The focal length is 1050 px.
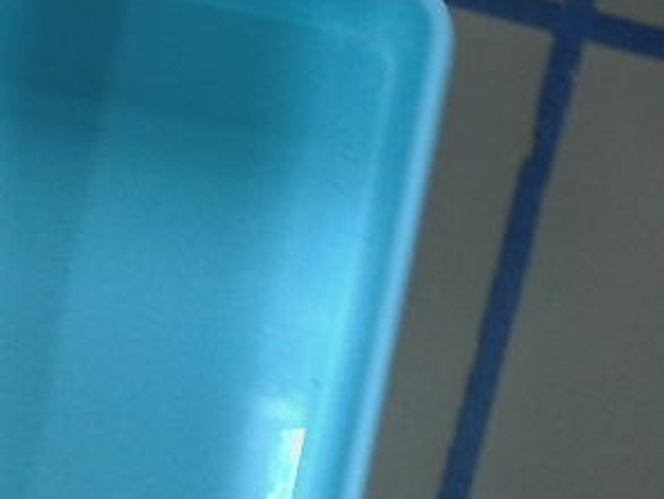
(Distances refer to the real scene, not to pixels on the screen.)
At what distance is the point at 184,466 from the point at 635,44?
203 millimetres

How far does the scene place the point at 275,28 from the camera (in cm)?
33.6

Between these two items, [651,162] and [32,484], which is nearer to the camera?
[651,162]

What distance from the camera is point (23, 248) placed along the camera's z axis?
13.76 inches

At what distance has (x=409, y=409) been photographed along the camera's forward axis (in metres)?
0.352

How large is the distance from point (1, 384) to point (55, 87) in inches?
3.90

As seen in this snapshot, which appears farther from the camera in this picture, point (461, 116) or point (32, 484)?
point (32, 484)

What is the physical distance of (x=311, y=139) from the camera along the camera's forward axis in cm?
34.1

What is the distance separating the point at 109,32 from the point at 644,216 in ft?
0.604

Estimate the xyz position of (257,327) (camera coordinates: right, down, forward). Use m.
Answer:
(-0.024, 0.025, 0.350)

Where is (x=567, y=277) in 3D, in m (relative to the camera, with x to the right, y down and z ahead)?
(0.078, 0.009, 0.344)

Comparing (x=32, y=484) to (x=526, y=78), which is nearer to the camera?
(x=526, y=78)

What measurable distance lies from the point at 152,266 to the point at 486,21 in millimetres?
135

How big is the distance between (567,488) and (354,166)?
129mm

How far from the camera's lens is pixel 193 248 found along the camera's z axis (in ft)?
1.139

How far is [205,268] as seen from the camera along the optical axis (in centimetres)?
34.8

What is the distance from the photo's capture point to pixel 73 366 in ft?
1.161

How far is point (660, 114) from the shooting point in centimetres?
33.5

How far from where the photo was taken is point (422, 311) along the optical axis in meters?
0.347

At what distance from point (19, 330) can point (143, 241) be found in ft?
0.165

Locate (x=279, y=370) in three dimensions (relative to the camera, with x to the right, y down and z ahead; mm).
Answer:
(-17, 40, 351)
